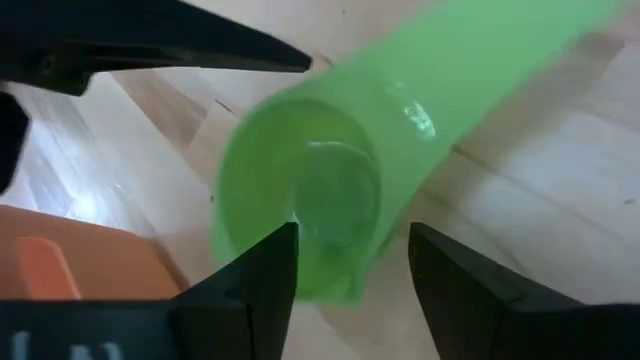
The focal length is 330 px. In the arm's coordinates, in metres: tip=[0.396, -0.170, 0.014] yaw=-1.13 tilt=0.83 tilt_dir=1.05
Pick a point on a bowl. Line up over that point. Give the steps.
Bowl: pixel (330, 190)
Where the gripper would land: (368, 241)
Gap right in the image ≈ -0.014 m
Gap up in the image ≈ 0.020 m
Image right, in the arm's axes = (cos(yaw), sin(yaw)) = (cos(-1.13), sin(-1.13)) = (0.427, -0.904)
Image up, in the arm's axes = (-sin(yaw), cos(yaw)) = (0.904, 0.427)
Move = gap right * image right + gap up * image up = -0.014 * (0.427, -0.904) + 0.020 * (0.904, 0.427) = (0.012, 0.021) m
New position = tip + move = (0.396, -0.170) + (0.012, 0.021) = (0.408, -0.149) m
Distance to move = sqrt(0.012^2 + 0.021^2) = 0.024 m
Lined up before moving (within 0.02 m)? 0.024 >= 0.02, so no
